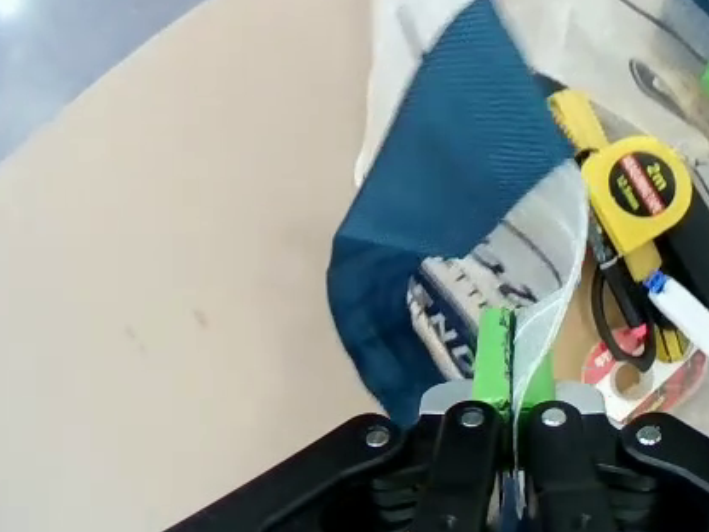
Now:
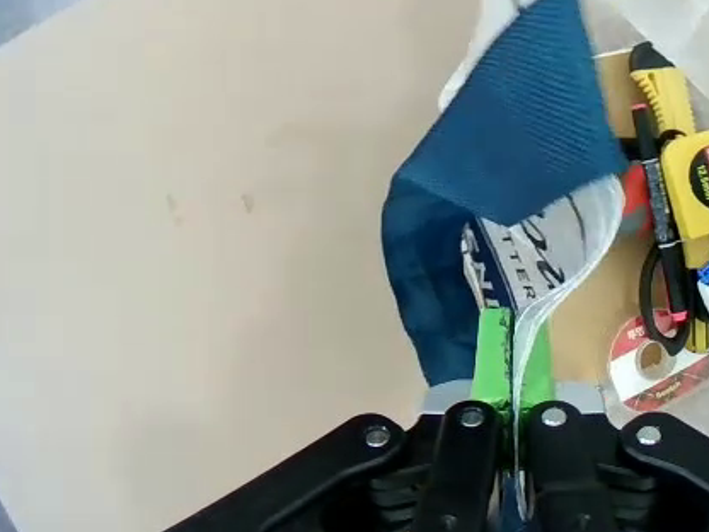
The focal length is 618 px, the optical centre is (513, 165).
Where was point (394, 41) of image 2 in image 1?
[302, 133]
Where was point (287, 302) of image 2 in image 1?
[259, 407]
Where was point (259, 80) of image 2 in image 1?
[185, 200]
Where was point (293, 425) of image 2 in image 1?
hidden
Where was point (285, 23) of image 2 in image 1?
[197, 139]
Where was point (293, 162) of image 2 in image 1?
[234, 271]
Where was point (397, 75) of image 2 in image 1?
[312, 166]
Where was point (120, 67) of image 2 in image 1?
[57, 214]
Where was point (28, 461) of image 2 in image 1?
out of view
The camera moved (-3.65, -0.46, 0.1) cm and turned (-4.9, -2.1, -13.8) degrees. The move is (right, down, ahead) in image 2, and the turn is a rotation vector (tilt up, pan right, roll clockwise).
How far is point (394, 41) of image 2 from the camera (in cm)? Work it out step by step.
In image 1: (302, 133)
Lens distortion: too large to triangulate
Estimated depth: about 40.8 cm
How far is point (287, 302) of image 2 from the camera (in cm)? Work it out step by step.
In image 1: (259, 407)
Lens distortion: too large to triangulate
Estimated depth: about 38.5 cm
